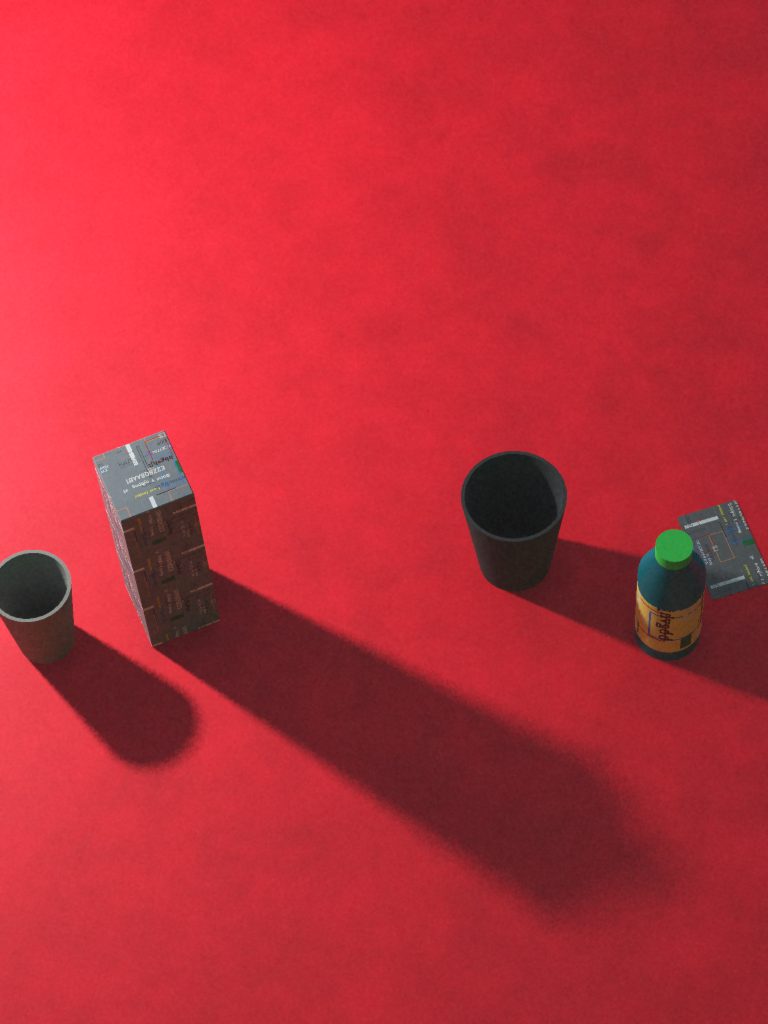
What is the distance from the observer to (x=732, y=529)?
2.397 m

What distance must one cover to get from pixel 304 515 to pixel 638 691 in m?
0.332

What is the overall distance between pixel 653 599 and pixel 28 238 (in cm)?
72.0

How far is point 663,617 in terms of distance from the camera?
2.273 m

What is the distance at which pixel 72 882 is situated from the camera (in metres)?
2.259

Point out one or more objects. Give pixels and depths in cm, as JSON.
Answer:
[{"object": "box", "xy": [157, 537], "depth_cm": 222.9}, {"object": "bottle", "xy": [670, 597], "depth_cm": 224.8}]

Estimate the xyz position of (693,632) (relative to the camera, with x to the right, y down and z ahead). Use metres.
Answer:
(0.255, 0.099, 2.309)

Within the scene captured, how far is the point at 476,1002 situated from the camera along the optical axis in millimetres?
2189

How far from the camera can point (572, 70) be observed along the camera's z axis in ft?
8.748

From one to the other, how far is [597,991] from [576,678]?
0.276m

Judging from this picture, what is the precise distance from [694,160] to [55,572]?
28.80 inches

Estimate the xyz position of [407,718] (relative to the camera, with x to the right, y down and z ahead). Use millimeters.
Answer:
(19, 171, 2320)

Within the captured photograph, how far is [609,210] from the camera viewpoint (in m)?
2.579

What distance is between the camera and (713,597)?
2364 mm

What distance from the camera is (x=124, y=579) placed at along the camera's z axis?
238.2cm

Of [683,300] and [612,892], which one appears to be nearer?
[612,892]

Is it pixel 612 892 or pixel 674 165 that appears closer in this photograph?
pixel 612 892
